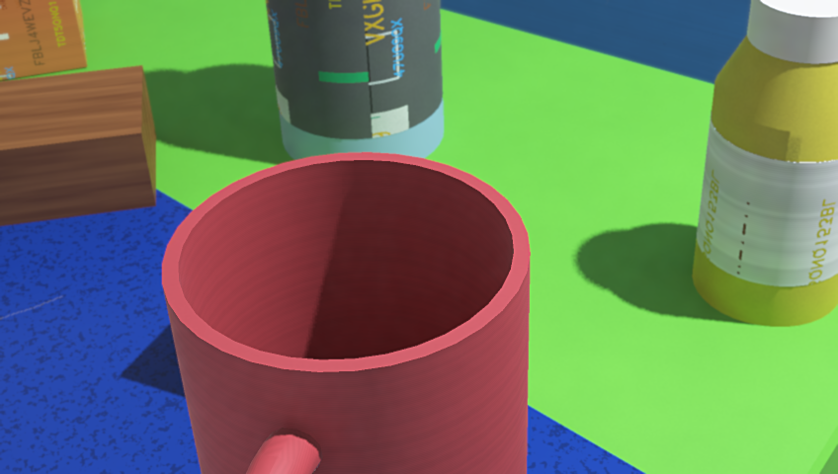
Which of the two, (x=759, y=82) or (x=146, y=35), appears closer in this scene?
(x=759, y=82)

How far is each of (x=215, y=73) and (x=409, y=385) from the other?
0.315 m

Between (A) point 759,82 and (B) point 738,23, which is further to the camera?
(B) point 738,23

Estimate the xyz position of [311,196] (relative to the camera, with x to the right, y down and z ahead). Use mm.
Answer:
(-22, -9, 254)

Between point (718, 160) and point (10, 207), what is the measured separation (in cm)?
23.0

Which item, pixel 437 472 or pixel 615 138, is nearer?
pixel 437 472

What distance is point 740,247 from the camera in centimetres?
34.1

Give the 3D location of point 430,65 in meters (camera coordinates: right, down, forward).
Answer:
(0.004, -0.059, 0.417)

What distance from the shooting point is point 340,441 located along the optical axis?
20.7cm

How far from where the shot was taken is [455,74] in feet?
1.588

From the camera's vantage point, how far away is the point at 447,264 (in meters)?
0.258

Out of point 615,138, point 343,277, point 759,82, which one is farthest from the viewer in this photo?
point 615,138

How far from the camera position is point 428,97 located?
0.423 m

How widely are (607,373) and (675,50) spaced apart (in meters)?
0.347

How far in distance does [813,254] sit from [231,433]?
0.190 metres

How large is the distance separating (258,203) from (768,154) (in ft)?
0.477

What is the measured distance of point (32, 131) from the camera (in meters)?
0.401

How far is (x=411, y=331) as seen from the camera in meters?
0.275

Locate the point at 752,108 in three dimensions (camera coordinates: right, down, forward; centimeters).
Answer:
(8.7, -3.4, 31.9)

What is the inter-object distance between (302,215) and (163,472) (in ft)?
0.317

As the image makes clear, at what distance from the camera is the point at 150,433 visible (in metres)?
0.326

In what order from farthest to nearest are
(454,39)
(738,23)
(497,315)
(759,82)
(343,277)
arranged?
1. (738,23)
2. (454,39)
3. (759,82)
4. (343,277)
5. (497,315)

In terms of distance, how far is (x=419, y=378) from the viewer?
0.663 ft
